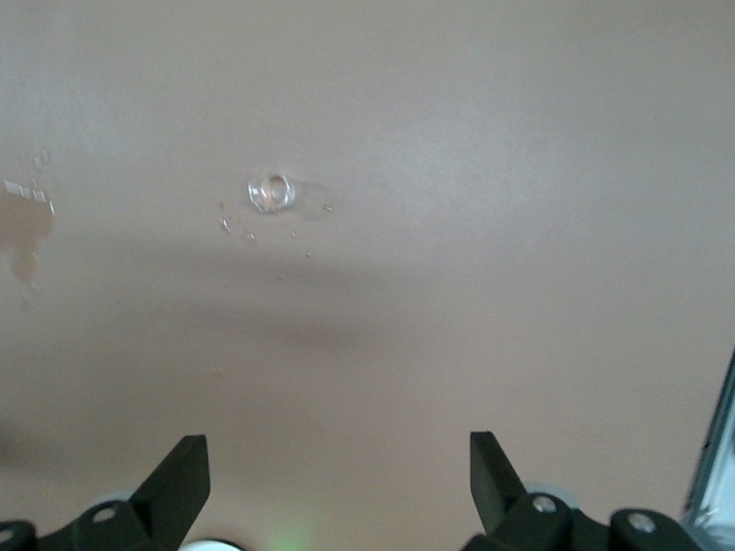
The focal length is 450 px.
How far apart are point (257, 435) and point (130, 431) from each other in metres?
0.194

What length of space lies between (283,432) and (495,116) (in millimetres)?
541

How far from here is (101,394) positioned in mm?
657

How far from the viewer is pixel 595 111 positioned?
58.5 cm

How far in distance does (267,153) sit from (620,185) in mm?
482

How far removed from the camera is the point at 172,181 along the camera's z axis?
0.608 m

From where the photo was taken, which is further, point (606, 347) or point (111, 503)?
point (606, 347)

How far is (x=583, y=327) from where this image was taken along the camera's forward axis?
24.83 inches

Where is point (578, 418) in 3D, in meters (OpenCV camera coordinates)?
(0.307, 0.209, 0.652)

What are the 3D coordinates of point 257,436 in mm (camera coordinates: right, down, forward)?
(-169, 239, 665)

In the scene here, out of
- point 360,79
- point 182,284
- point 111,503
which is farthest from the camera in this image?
point 182,284

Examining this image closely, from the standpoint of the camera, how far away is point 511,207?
60.7 cm

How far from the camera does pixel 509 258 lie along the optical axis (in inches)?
24.32

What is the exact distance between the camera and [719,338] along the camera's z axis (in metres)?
0.629

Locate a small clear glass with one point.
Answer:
[270, 191]

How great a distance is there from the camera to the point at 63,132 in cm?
59.9

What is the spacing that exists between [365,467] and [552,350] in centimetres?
32.7

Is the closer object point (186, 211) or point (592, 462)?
point (186, 211)
